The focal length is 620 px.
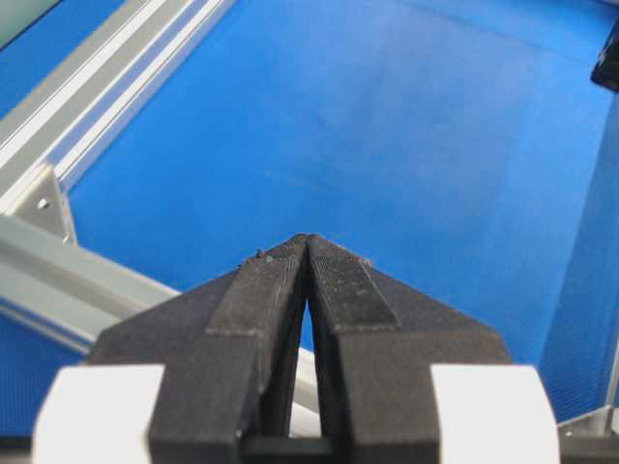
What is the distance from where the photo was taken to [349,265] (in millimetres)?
118

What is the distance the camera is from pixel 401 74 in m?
0.327

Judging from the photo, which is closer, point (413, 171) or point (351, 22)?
point (413, 171)

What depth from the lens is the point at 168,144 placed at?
0.955 feet

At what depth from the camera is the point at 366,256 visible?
0.260m

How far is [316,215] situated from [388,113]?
74 mm

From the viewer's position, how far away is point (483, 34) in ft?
1.148

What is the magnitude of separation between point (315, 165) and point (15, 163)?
0.430ft

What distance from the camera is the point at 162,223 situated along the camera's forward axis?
0.265m

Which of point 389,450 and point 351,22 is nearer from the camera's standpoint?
point 389,450

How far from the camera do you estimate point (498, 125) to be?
309mm

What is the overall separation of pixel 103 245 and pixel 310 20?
0.178 m

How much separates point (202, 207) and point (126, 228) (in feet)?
0.111

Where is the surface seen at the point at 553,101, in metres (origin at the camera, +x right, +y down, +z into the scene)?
(0.133, -0.066, 0.321)

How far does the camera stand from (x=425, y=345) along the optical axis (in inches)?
2.85

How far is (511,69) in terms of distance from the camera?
333mm

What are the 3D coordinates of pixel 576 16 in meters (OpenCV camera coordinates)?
(0.165, -0.125, 0.363)

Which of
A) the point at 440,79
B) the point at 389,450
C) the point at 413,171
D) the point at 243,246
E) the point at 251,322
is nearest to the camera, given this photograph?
the point at 389,450

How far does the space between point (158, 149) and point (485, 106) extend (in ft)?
0.544

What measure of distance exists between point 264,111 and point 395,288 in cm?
22.0

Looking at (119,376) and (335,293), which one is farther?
(335,293)

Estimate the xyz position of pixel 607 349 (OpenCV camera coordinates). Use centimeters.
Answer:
(12.1, 4.8, 24.0)

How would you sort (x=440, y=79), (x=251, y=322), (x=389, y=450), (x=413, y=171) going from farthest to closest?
(x=440, y=79) → (x=413, y=171) → (x=251, y=322) → (x=389, y=450)
